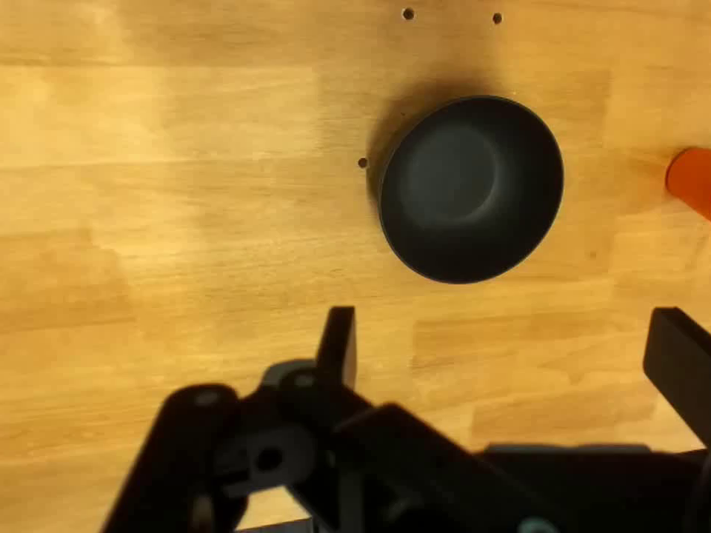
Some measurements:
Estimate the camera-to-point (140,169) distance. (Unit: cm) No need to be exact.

49 centimeters

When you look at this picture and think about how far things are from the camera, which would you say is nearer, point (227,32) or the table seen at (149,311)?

Point (227,32)

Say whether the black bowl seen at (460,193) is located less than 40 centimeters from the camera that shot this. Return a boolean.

False

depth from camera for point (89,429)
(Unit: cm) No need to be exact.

60 centimeters

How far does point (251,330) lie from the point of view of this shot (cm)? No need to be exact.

57 centimeters

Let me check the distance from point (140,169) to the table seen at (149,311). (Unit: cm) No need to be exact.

14 centimeters

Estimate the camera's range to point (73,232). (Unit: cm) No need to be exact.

51 centimeters

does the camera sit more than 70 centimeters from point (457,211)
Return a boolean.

False

